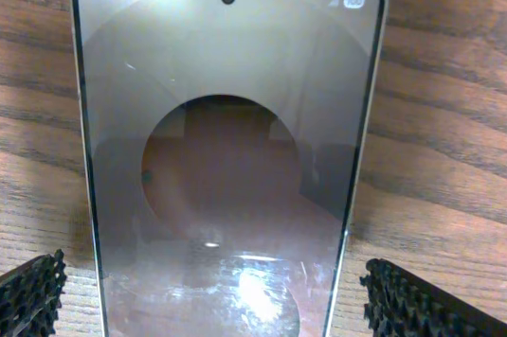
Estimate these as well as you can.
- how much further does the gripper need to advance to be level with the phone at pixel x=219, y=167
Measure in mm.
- 13 mm from the fingertips.
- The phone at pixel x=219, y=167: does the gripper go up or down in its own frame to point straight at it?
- It's up.
